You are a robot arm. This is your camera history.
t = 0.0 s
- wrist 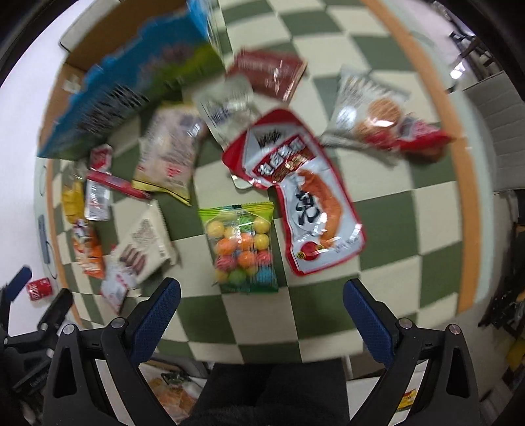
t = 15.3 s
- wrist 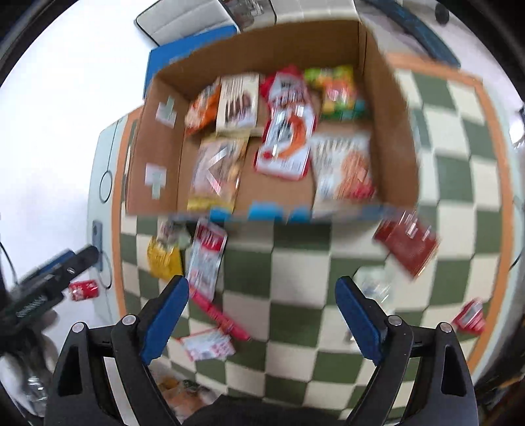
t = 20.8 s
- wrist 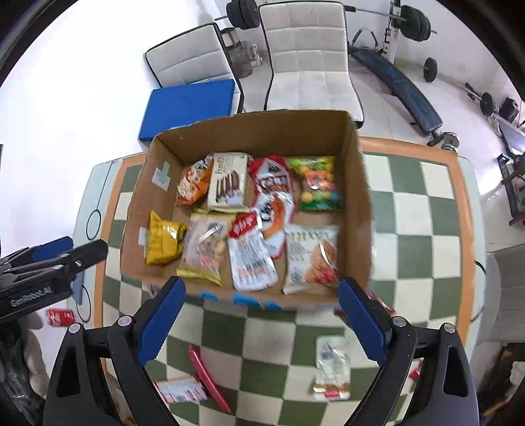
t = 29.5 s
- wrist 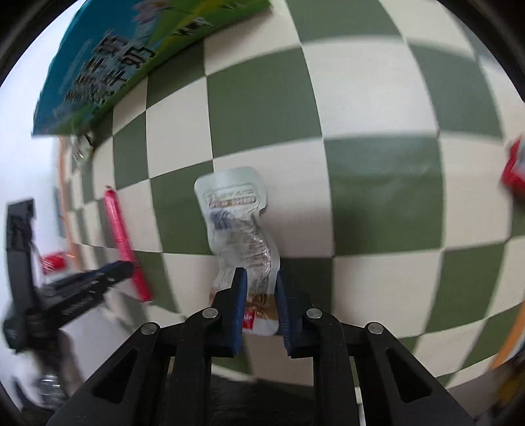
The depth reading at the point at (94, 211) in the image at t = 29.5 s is 25.1 cm.
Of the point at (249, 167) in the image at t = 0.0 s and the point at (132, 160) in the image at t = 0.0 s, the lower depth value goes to the point at (249, 167) in the image at t = 0.0 s.
